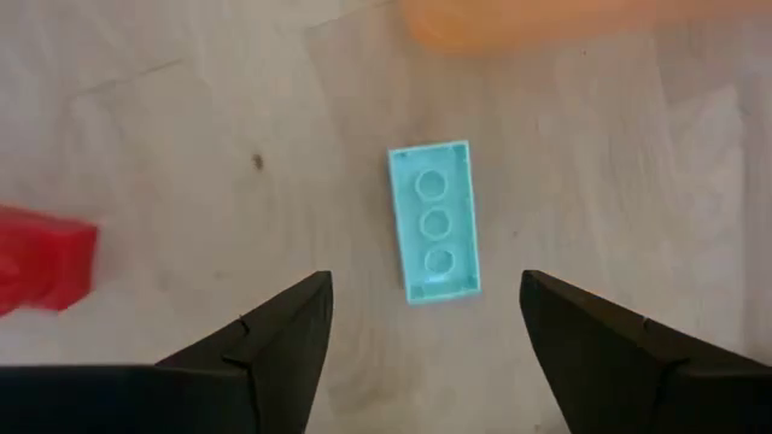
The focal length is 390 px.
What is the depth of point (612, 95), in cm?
16.6
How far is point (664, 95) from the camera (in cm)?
16.8
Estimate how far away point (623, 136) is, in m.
0.169
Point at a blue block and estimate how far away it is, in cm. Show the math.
Position in the image: (430, 169)
Endpoints: (427, 146), (446, 299)
Apparent span = √((446 - 427)² + (299 - 146)²) = 154 px
Real span ≈ 6.4 cm
Distance = focal length × real span / apparent span = 390 × 6.4 / 154 = 16.2 cm
